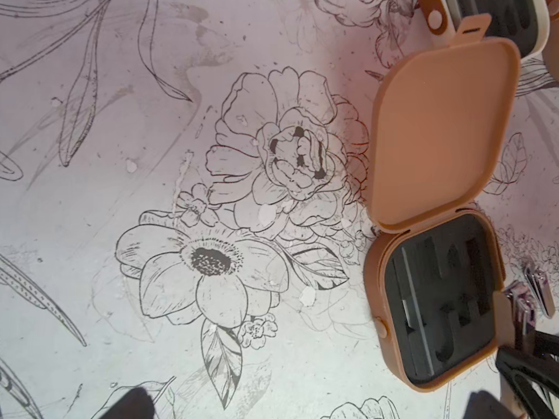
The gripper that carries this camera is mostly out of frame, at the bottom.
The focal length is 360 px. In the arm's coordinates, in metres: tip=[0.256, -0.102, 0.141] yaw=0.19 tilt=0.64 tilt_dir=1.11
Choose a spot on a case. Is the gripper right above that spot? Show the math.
Case: at (433, 302)
Spot straight below the gripper: (221, 302)
Error right in the image: about 0.148 m
Error up in the image: about -0.011 m
Image right, in the arm's axes = (cos(yaw), sin(yaw)) = (cos(0.19), sin(0.19)) = (0.982, 0.189)
Image up, in the arm's axes = (-sin(yaw), cos(yaw)) = (-0.189, 0.982)
Move = error right * image right + error up * image up = 0.148 * (0.982, 0.189) + (-0.011) * (-0.189, 0.982) = (0.147, 0.017) m
Target = tip + move = (0.256, -0.102) + (0.147, 0.017) = (0.403, -0.085) m
Length of the move = sqrt(0.147^2 + 0.017^2) = 0.148 m
Lined up (within 0.02 m)? 0.148 >= 0.02, so no
